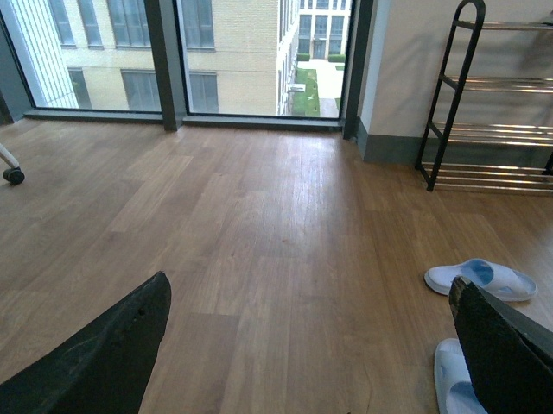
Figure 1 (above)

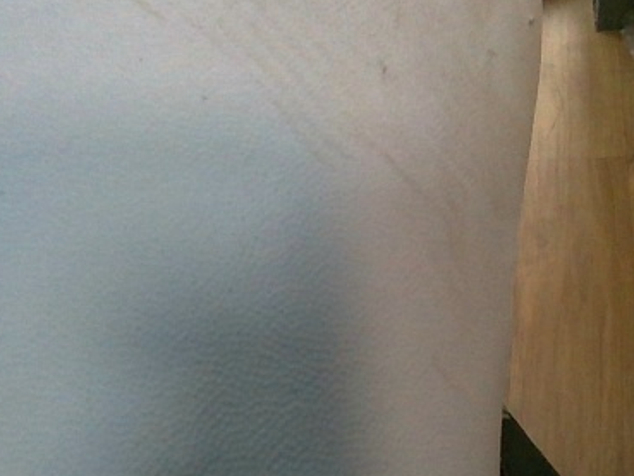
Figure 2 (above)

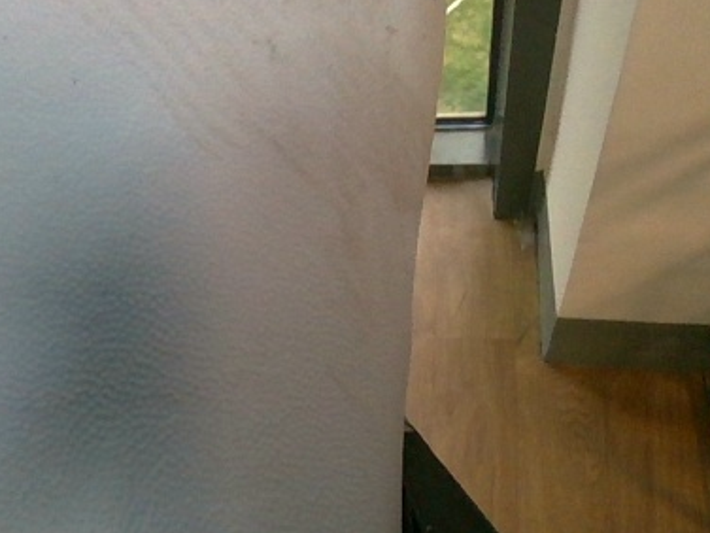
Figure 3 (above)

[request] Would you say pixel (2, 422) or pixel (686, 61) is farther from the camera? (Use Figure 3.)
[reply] Pixel (686, 61)
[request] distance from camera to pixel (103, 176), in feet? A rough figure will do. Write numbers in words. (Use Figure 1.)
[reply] Four feet
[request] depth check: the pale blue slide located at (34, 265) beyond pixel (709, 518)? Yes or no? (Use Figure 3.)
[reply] No
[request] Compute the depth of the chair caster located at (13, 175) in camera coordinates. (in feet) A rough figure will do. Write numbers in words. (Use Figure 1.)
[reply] Four feet
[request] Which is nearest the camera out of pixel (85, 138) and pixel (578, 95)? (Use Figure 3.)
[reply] Pixel (85, 138)
